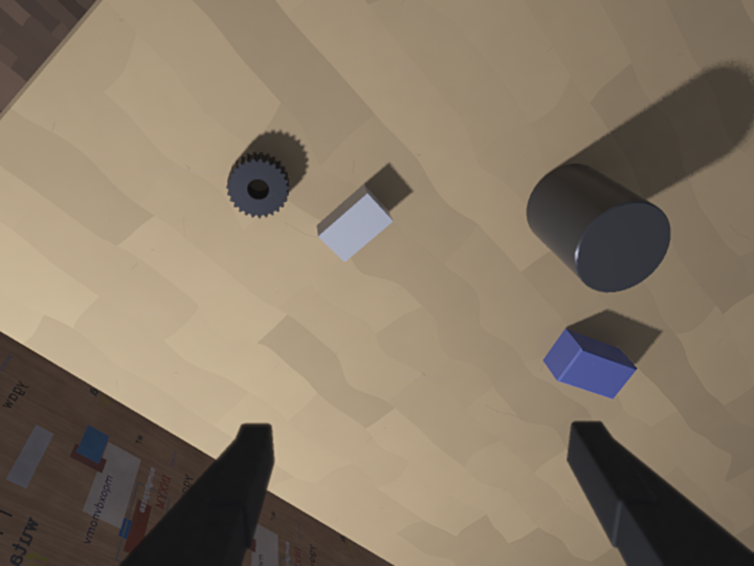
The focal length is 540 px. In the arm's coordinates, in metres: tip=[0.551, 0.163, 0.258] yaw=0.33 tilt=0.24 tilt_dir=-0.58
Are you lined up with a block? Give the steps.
Block: pixel (354, 223)
Where the gripper would land: (342, 185)
Gap right in the picture ≈ 0.004 m
Gap up in the picture ≈ -0.017 m
Picture right, in the arm's axes = (cos(yaw), sin(yaw)) = (cos(0.33), sin(0.33)) = (0.946, 0.324)
Picture up, in the arm's axes = (-sin(yaw), cos(yaw)) = (-0.324, 0.946)
Move = gap right × picture right + gap up × picture up = 0.004 × (0.946, 0.324) + (-0.017) × (-0.324, 0.946) = (0.009, -0.015) m
New position = tip + move = (0.551, 0.163) + (0.009, -0.015) = (0.560, 0.148) m
Distance to move = √(0.009² + (-0.015)²) = 0.017 m
Lined up (within 0.02 m)? 0.017 < 0.02, so yes
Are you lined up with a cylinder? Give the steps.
Cylinder: pixel (598, 227)
Where the gripper would land: (342, 185)
Gap right in the picture ≈ 0.115 m
Gap up in the picture ≈ -0.008 m
Picture right, in the arm's axes = (cos(yaw), sin(yaw)) = (cos(0.33), sin(0.33)) = (0.946, 0.324)
Picture up, in the arm's axes = (-sin(yaw), cos(yaw)) = (-0.324, 0.946)
Move = gap right × picture right + gap up × picture up = 0.115 × (0.946, 0.324) + (-0.008) × (-0.324, 0.946) = (0.111, 0.030) m
New position = tip + move = (0.551, 0.163) + (0.111, 0.030) = (0.662, 0.193) m
Distance to move = √(0.111² + 0.030²) = 0.115 m
Lined up (within 0.02 m)? 0.115 ≥ 0.02, so no
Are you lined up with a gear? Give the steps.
Gear: pixel (252, 196)
Where the gripper would land: (342, 185)
Gap right in the picture ≈ -0.047 m
Gap up in the picture ≈ 0.000 m
Picture right, in the arm's axes = (cos(yaw), sin(yaw)) = (cos(0.33), sin(0.33)) = (0.946, 0.324)
Picture up, in the arm's axes = (-sin(yaw), cos(yaw)) = (-0.324, 0.946)
Move = gap right × picture right + gap up × picture up = -0.047 × (0.946, 0.324) + 0.000 × (-0.324, 0.946) = (-0.044, -0.015) m
New position = tip + move = (0.551, 0.163) + (-0.044, -0.015) = (0.507, 0.148) m
Distance to move = √((-0.044)² + (-0.015)²) = 0.046 m
Lined up (within 0.02 m)? 0.046 ≥ 0.02, so no
